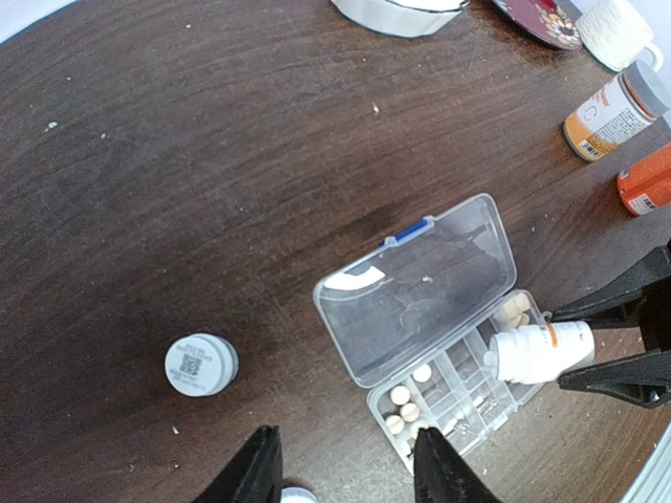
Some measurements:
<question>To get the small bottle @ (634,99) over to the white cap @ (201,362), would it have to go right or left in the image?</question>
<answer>left</answer>
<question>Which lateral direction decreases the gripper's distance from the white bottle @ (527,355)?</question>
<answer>right</answer>
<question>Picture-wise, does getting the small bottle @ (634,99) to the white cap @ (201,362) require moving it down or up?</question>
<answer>down</answer>
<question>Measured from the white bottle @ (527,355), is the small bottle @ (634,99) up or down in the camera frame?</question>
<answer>up</answer>
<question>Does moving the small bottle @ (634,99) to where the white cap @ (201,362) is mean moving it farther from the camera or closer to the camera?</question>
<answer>closer</answer>
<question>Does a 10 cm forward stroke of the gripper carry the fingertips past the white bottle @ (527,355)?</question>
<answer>yes</answer>
